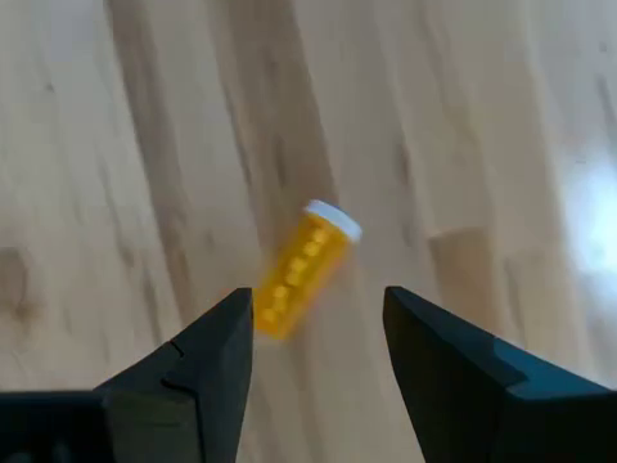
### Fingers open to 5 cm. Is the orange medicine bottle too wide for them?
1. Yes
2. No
2

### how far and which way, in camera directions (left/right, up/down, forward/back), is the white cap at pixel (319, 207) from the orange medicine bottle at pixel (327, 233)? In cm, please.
0 cm to the left, then 1 cm up, then 0 cm back

